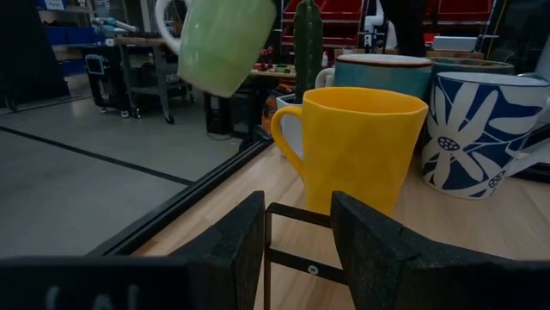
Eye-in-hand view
Which side should I shove the blue-and-white mug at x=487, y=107 from, left or right, so it slides out of the frame across the closer side edge? Format: JSON
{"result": "left"}

If you trim the photo inward from its right edge, which gets cut off first, the blue-and-white mug or the handle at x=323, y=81? Format: JSON
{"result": "the blue-and-white mug"}

Were both items moved onto the same ray from the camera without changing their distances, which would be the occluded one, the blue-and-white mug or the handle? Format: JSON
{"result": "the handle"}

A robot ignoring depth compares the image sizes of the blue-and-white mug and the handle. Would it overestimate or underestimate the true size of the handle relative to the blue-and-white mug? Format: JSON
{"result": "underestimate"}

With respect to the handle, does a leftward slide of the gripper in the camera image move it toward it or away from it? Format: JSON
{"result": "away from it"}

